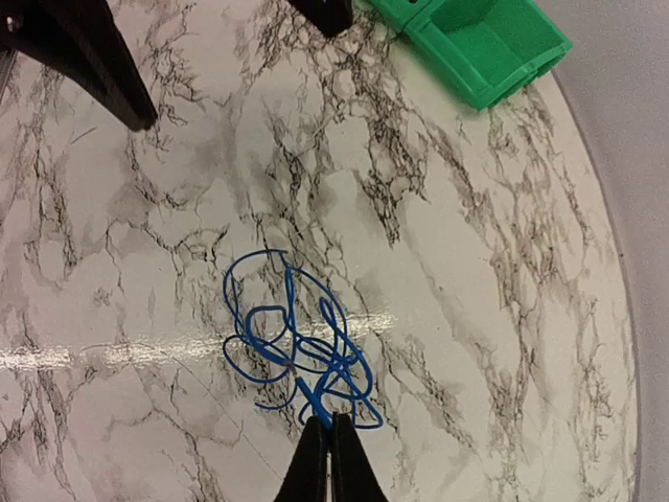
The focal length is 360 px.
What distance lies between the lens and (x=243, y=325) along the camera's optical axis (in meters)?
0.257

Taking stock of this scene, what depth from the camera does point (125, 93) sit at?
0.260 feet

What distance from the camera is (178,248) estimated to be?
0.261 meters

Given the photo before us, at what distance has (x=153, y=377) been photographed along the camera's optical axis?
0.234 metres

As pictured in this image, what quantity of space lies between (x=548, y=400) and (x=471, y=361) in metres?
0.109

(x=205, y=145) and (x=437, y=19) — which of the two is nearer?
(x=205, y=145)

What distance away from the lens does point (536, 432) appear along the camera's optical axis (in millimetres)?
280

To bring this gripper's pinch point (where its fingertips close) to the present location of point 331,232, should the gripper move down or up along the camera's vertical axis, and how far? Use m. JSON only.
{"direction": "up", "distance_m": 0.064}

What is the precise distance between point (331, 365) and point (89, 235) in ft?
0.718

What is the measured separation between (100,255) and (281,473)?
0.716 feet

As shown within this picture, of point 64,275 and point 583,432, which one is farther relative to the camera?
point 583,432

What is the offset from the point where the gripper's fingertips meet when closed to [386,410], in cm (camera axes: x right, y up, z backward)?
(4.6, -7.5, -16.8)

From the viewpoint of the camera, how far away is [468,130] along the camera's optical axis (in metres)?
0.343

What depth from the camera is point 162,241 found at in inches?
10.22

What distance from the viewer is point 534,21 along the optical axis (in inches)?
13.18

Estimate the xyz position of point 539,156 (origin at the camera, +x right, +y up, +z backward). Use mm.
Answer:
(248, 106, -358)

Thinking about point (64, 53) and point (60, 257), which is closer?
point (64, 53)

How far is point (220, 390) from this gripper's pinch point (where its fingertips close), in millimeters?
176

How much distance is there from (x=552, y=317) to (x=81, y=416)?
43.5 centimetres

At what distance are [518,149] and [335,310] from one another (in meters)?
0.274

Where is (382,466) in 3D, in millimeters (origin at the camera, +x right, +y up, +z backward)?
(45, -174, -249)

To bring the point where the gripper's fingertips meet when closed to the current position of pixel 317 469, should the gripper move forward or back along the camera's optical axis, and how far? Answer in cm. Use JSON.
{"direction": "back", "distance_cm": 2.7}

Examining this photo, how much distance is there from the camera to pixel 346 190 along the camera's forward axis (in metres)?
0.298

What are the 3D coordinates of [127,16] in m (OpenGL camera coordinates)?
(-0.223, 0.260, -0.304)

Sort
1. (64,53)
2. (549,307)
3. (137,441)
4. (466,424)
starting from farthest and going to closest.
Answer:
(549,307)
(466,424)
(137,441)
(64,53)

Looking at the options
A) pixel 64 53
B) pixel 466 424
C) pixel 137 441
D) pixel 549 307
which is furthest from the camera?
pixel 549 307
